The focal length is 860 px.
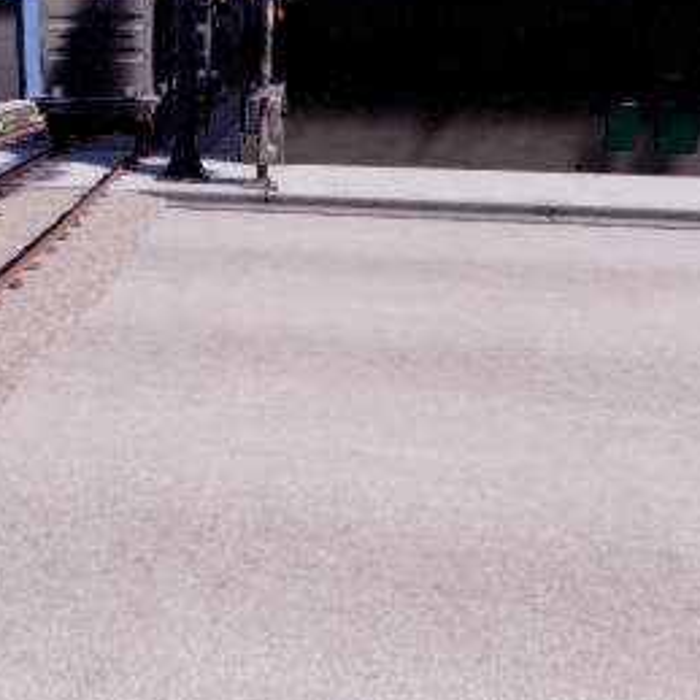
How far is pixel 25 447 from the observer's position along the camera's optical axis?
6573mm

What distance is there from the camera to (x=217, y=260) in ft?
40.5

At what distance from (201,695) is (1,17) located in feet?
117

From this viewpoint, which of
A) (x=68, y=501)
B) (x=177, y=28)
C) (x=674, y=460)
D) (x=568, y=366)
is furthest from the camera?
(x=177, y=28)

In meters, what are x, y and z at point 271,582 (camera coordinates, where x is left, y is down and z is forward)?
(0.51, 1.38, 5.38)

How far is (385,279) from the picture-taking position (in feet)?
39.3

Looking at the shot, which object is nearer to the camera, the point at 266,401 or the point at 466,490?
the point at 466,490

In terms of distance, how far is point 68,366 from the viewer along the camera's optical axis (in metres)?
8.19

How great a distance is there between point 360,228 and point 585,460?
27.0 feet

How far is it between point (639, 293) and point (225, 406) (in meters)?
6.61

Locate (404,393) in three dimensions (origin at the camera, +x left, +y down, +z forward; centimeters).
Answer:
(-43, 37, 833)

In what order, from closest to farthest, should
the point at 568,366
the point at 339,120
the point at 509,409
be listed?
the point at 509,409 < the point at 568,366 < the point at 339,120

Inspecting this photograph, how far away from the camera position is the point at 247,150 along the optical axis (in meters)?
19.4

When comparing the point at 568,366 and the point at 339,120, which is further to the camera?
the point at 339,120

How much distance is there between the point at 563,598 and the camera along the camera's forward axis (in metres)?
5.64

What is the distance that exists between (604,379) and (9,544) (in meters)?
5.94

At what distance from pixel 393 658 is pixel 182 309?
602 centimetres

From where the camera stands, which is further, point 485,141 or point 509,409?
point 485,141

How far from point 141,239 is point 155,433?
6.73 metres

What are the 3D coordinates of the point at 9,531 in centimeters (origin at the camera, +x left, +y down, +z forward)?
(225, 120, 550)

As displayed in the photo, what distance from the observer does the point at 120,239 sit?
12.8 m

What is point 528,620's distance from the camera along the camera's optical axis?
5.40 meters

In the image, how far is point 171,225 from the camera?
1433 centimetres
